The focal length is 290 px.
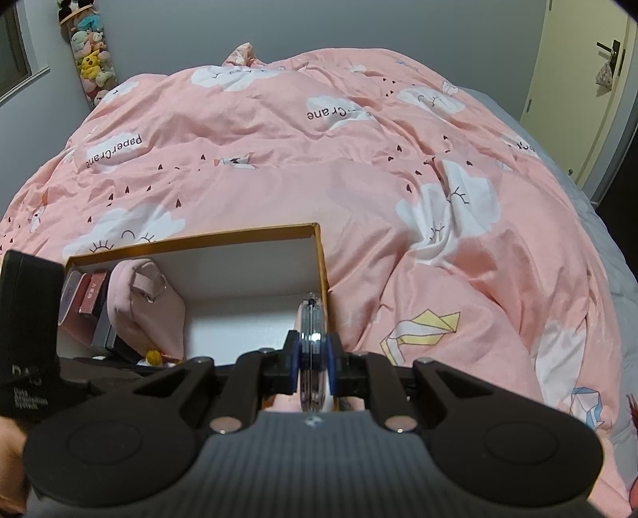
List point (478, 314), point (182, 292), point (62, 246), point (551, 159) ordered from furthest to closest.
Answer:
1. point (551, 159)
2. point (62, 246)
3. point (182, 292)
4. point (478, 314)

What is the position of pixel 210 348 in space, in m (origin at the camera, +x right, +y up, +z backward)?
(-0.114, -0.088, -0.309)

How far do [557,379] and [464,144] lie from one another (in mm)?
457

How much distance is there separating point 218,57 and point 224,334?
6.512ft

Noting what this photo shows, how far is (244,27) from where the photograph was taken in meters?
1.398

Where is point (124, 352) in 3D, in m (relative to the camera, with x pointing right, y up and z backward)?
(-0.197, -0.088, -0.257)

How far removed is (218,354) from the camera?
30.4cm

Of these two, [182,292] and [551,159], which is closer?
[182,292]

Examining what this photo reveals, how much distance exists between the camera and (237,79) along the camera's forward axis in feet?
1.969

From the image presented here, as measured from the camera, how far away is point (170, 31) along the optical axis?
4.369 ft

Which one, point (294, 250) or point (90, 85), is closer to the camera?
point (294, 250)

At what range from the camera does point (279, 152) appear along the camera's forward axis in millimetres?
543

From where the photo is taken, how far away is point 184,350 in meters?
0.311

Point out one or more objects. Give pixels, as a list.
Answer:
- pale door (589, 80)

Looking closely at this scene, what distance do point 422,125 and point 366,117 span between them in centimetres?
12.4

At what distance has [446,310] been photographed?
274mm

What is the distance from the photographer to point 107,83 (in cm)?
145.4

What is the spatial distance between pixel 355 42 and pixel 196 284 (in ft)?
6.252
